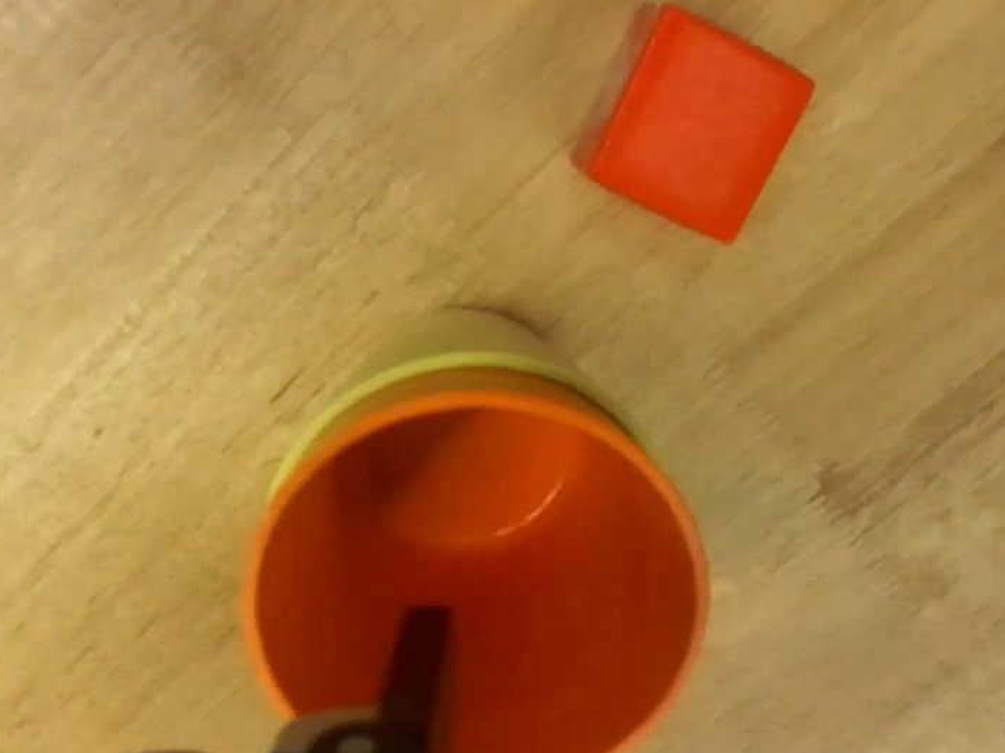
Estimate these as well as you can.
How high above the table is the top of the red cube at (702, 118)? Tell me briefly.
Its top is 1.2 inches up.

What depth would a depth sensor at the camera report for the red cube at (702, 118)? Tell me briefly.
8.5 inches or so.

